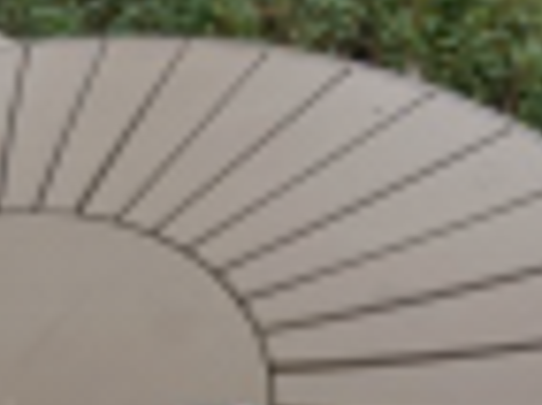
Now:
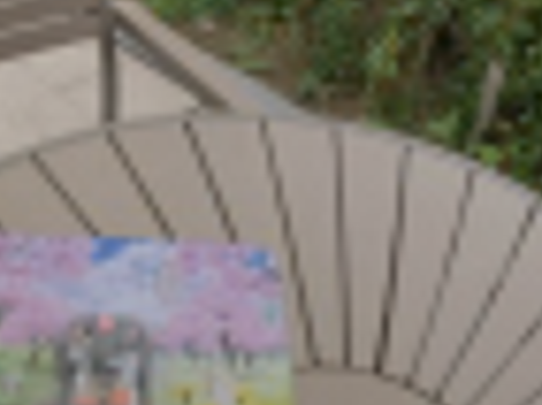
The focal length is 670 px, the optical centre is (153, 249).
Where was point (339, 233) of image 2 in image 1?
[75, 109]
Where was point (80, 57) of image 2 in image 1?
hidden
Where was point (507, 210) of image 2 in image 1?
[308, 74]
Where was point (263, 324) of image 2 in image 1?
out of view
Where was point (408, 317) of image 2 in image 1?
[137, 163]
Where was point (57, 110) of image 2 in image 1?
out of view
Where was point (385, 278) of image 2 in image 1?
[117, 135]
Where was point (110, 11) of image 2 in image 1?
out of view
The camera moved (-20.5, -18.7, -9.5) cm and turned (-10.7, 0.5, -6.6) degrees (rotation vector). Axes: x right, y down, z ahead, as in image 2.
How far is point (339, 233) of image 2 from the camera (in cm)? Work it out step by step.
Same point in image 1: (75, 109)
Lens distortion: small
With the camera's turn undone = (75, 109) rotated by (10.7, -0.5, 6.6) degrees = (89, -38)
Parallax in y = -38 − 233 = -271 px
Pixels from centre = -38 − 249 = -287 px
Depth = (focal length × move down − pixels from centre × move ahead) / parallax = (670 × (-18.7) − (-287) × (-9.5)) / (-271) = (-12529 − 2726.5) / (-271) = -15255.5 / (-271) = 56.3 cm
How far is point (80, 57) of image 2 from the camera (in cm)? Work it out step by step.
Same point in image 1: hidden, so can't triangulate
Depth ≈ 212.6 cm
